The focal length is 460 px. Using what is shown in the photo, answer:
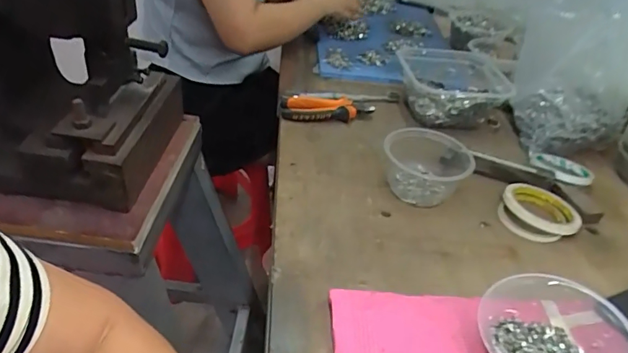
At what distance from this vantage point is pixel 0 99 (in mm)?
563

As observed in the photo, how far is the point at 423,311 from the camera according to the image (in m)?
0.45

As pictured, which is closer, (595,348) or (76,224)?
(595,348)

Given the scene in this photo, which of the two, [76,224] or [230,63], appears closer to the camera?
[76,224]

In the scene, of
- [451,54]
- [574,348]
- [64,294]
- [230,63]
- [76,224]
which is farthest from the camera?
[230,63]

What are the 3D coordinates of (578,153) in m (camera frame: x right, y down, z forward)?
(0.431, -0.037, 0.748)

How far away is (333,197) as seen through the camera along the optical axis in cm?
59.3

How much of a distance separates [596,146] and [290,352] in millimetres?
611

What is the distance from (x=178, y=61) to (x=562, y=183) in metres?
0.75

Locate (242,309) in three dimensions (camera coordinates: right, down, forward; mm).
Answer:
(-166, 309, 1067)

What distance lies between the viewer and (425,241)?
0.55 metres

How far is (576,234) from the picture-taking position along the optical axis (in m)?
0.58

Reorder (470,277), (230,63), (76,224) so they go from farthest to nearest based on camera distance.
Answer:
(230,63), (76,224), (470,277)

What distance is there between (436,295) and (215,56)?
2.204ft

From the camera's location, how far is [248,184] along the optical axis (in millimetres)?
1473

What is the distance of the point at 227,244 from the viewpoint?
948 millimetres

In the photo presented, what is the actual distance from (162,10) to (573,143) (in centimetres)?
78.2

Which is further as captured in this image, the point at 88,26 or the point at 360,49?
the point at 360,49

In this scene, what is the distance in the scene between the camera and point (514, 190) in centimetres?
62.9

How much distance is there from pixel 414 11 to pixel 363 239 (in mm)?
952

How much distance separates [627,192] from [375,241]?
16.26 inches

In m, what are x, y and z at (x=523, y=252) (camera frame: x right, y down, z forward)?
(0.252, 0.092, 0.553)

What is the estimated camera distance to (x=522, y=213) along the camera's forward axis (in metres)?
0.59
